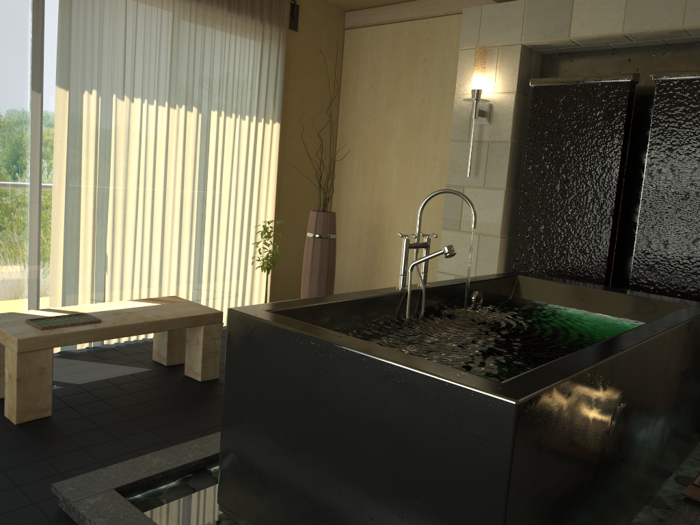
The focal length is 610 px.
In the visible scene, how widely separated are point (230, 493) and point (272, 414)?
0.39m

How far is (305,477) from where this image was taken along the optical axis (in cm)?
183

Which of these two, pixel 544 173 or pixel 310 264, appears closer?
pixel 544 173

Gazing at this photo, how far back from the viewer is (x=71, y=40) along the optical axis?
140 inches

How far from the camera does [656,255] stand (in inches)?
133

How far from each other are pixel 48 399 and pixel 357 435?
184 centimetres

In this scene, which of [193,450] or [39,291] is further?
[39,291]

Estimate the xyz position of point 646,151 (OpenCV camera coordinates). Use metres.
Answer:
(1.79, -0.62, 3.66)

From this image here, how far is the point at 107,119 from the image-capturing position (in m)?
3.79

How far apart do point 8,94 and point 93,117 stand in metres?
0.47

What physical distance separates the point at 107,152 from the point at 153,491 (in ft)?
7.62

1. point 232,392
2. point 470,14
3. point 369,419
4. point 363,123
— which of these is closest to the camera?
point 369,419

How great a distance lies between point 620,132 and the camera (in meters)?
3.49

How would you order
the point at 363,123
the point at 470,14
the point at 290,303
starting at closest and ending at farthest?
the point at 290,303 → the point at 470,14 → the point at 363,123

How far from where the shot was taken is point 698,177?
3.23m

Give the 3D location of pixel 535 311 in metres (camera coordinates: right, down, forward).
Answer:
(0.93, 0.29, 3.04)

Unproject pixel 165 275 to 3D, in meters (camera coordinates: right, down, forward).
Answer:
(-1.29, 0.16, 4.22)

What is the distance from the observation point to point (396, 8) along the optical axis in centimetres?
488

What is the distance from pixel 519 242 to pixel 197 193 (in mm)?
2252

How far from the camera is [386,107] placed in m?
4.99

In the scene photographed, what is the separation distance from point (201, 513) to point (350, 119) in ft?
12.4

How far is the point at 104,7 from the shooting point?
368 cm
